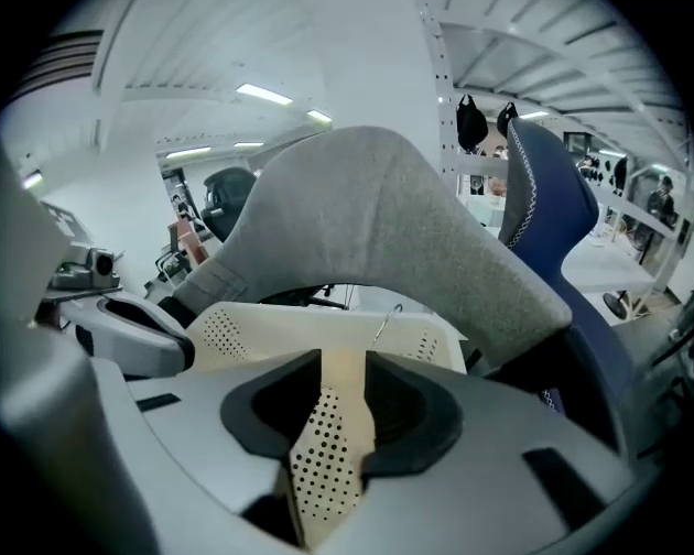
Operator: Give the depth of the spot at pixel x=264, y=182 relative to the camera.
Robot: 25.1cm
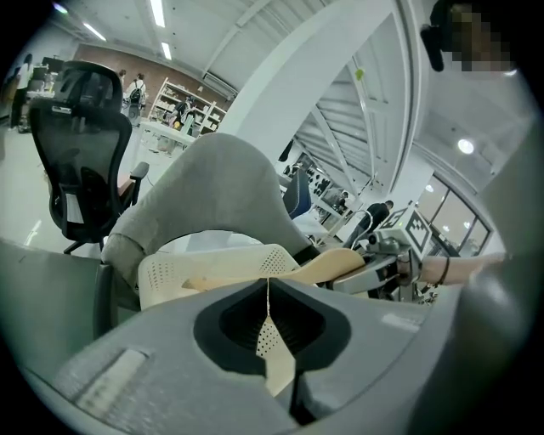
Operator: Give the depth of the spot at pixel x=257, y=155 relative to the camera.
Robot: 34.9cm
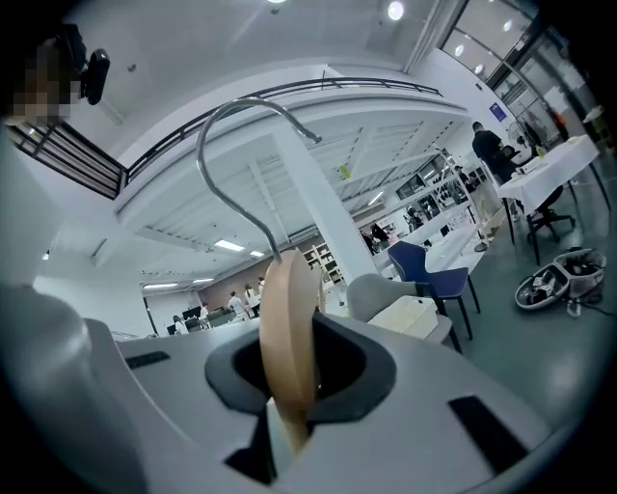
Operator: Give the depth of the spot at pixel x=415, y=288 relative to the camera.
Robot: 73.6cm
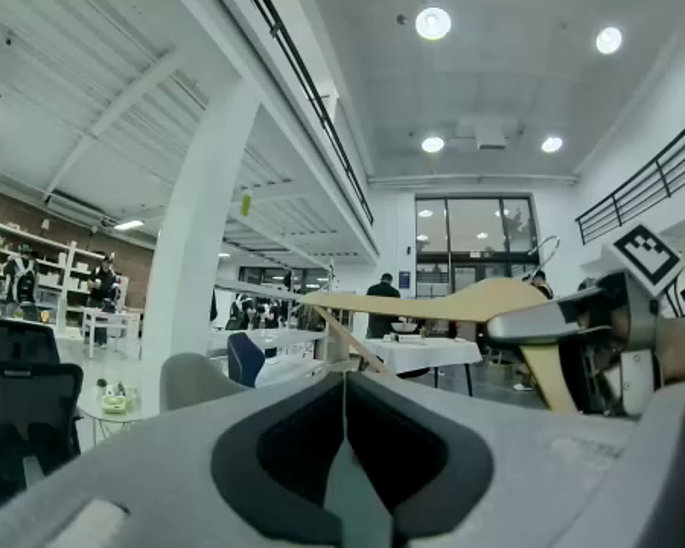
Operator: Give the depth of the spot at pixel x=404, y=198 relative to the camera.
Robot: 606.9cm
